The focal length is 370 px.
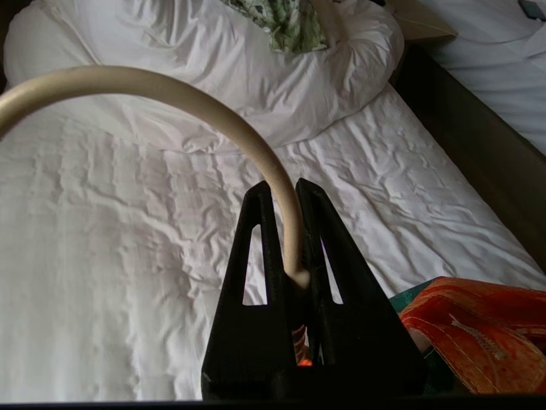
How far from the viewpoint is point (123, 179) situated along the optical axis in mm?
883

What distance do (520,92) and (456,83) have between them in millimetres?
340

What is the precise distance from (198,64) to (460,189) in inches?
26.52

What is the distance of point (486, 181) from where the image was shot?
170.9 cm

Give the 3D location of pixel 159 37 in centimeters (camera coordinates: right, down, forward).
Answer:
(-25.1, -36.8, 79.9)

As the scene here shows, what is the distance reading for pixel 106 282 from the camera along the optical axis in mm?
708

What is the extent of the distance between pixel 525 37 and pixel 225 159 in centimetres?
122.9

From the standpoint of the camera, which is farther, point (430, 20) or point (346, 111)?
point (430, 20)

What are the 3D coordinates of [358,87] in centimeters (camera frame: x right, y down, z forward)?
(22.5, -31.4, 101.3)

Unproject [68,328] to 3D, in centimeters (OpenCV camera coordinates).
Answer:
(-37.5, 22.6, 64.7)

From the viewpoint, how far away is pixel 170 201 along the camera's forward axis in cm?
84.7

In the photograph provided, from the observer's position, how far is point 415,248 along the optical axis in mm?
779

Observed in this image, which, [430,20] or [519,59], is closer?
[519,59]

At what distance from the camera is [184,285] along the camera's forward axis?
71.8cm

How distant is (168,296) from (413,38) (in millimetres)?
1477

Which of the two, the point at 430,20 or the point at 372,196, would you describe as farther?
the point at 430,20

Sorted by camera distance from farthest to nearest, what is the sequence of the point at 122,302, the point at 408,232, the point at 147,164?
the point at 147,164, the point at 408,232, the point at 122,302

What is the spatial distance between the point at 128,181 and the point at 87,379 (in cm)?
45.2

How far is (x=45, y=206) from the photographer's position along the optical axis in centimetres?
81.6

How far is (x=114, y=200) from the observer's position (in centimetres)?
84.0

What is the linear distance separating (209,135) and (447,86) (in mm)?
1359

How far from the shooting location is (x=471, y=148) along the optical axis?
69.49 inches

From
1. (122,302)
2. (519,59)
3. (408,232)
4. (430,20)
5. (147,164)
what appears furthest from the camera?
(430,20)
